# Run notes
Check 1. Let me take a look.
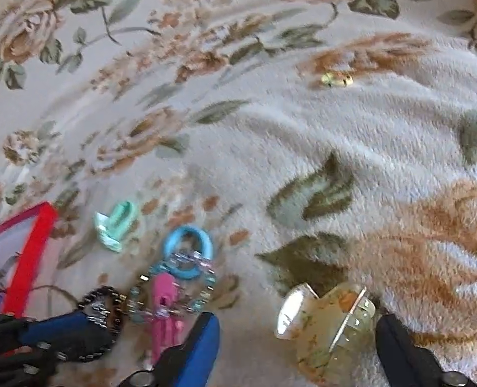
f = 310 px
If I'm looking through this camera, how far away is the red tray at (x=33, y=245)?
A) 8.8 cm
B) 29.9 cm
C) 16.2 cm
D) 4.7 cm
B
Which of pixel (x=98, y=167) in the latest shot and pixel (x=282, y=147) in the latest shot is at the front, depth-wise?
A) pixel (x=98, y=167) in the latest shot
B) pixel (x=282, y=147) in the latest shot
B
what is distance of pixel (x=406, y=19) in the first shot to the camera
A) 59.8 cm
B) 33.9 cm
B
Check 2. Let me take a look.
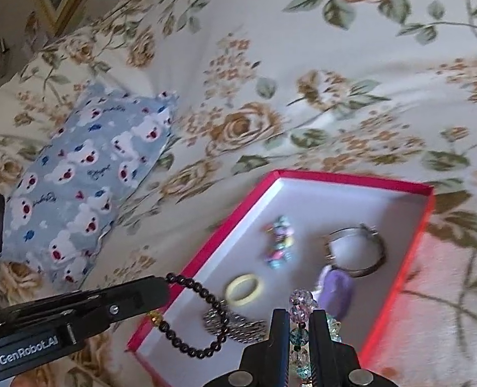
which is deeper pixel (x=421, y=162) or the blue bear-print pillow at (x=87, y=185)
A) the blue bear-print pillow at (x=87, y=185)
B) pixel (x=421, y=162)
A
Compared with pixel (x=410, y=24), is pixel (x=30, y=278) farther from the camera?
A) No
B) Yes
B
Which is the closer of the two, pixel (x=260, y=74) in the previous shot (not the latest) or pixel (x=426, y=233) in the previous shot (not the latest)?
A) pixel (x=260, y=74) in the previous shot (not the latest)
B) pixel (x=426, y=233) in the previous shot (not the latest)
B
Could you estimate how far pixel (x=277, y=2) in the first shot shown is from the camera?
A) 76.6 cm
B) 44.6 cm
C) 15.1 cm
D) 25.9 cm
B
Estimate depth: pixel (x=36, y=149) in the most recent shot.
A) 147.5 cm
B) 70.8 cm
B
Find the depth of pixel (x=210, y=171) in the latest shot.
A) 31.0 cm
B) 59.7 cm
B
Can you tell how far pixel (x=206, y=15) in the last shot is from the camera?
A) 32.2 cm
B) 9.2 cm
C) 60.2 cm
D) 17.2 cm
C
